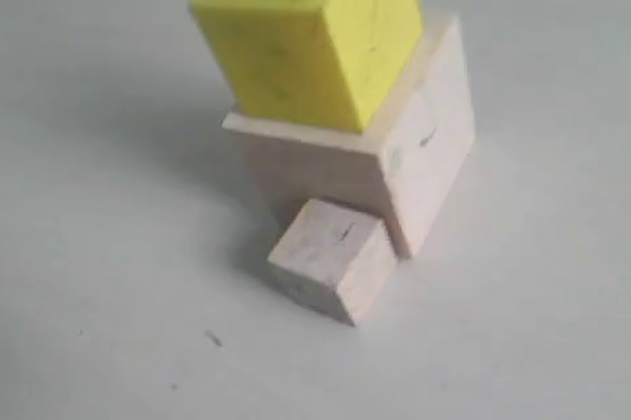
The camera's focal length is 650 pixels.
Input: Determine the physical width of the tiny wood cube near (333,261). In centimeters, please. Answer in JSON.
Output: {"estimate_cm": 5.1}
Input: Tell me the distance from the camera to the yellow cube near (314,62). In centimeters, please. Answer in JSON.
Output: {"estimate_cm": 24.1}
